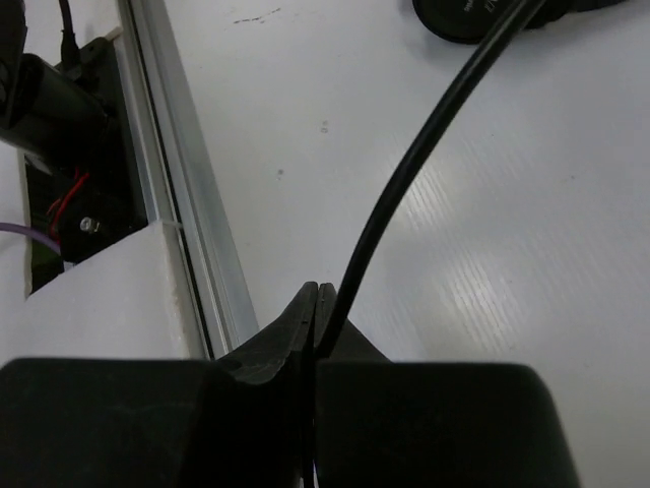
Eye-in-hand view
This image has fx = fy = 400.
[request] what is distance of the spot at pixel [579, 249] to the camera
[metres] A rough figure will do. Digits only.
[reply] 0.19
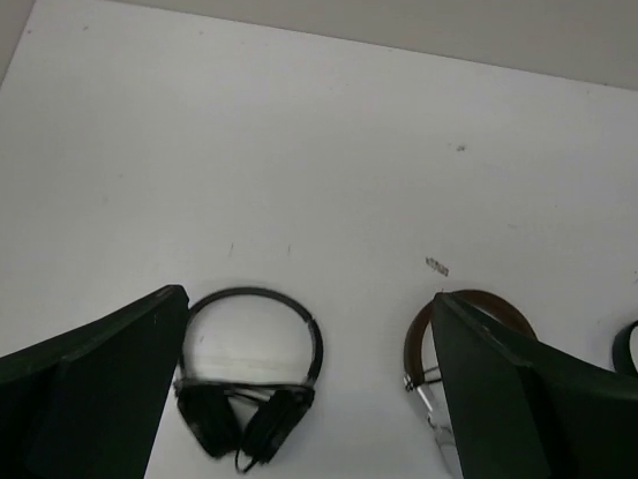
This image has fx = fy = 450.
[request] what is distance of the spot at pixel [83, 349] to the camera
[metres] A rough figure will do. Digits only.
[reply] 0.09
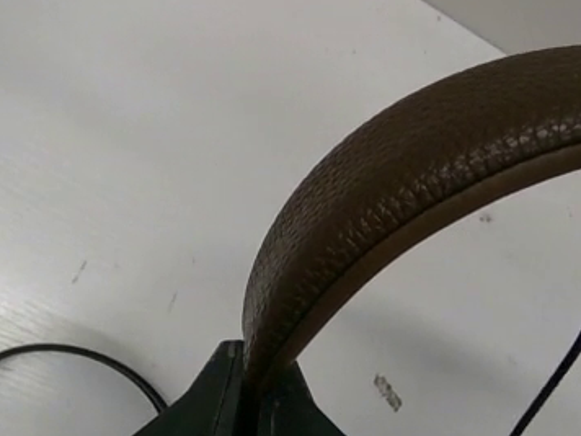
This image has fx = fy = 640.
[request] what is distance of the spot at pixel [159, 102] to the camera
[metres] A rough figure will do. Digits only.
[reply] 0.46
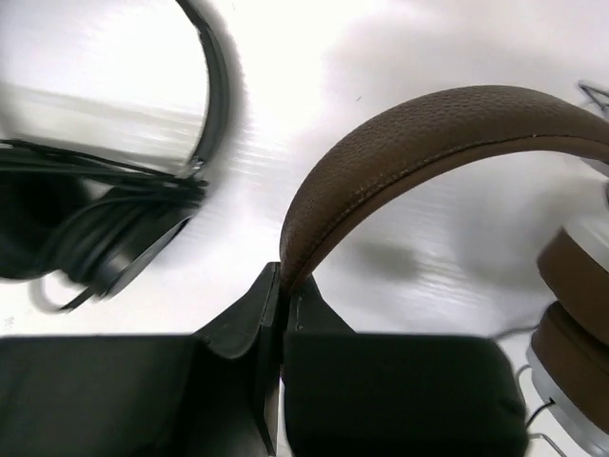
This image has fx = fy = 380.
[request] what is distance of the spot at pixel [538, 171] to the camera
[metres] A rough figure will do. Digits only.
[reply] 0.21
